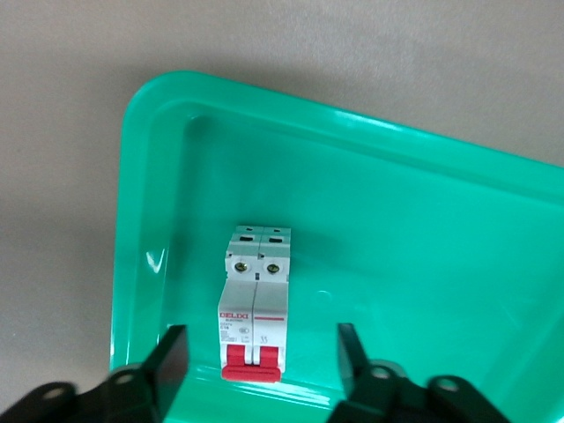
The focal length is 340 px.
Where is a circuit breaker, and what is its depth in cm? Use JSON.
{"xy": [253, 303], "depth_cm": 17.4}
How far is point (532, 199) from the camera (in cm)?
20.8
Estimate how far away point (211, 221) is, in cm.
22.5
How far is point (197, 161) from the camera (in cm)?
20.9
